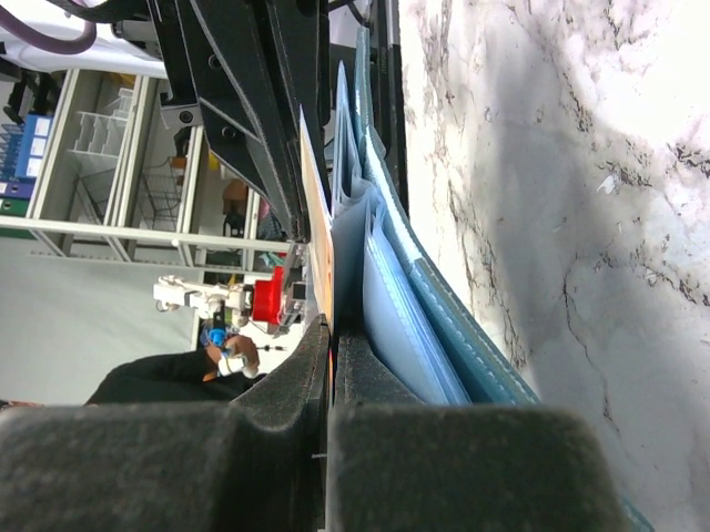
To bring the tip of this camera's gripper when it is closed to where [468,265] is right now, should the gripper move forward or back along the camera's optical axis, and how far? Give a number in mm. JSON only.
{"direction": "forward", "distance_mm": 83}

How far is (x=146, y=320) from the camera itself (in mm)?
2516

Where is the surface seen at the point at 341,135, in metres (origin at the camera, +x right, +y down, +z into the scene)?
(-0.005, -0.037, 0.122)

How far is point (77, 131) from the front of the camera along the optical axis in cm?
217.0

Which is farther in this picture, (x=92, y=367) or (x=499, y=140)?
(x=92, y=367)

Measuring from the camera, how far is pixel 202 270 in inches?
98.01

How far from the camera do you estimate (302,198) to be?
0.494ft

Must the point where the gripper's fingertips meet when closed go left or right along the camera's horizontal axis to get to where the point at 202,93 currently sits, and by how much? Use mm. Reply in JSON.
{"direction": "left", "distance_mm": 59}

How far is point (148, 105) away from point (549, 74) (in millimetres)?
2550

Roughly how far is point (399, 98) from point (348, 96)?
26.5 centimetres

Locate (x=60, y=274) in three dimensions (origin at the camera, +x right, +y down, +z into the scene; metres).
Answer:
(-1.704, 0.029, 2.458)

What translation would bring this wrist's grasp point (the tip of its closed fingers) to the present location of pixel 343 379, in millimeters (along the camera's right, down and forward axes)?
(3, 3, -60)

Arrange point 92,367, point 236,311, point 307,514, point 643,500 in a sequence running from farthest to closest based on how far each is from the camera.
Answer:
point 92,367, point 236,311, point 643,500, point 307,514

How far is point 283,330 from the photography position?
1.148 m

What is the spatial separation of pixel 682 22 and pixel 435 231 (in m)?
0.168

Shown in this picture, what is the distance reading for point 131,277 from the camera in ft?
8.344

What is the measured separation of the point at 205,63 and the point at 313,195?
0.089 metres

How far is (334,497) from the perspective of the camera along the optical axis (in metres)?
0.030

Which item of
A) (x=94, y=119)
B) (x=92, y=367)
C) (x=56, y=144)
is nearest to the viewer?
(x=56, y=144)

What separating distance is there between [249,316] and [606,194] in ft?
3.513

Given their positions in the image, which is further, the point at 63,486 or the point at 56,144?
the point at 56,144

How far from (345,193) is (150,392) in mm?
1259

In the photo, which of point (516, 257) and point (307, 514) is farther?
point (516, 257)

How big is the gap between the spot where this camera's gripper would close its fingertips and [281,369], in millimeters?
54

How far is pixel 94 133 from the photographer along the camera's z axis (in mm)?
2149

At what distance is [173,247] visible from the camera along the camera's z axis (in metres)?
2.418

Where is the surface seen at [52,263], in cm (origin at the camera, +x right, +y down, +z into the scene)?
(-174.9, -3.4, 245.9)
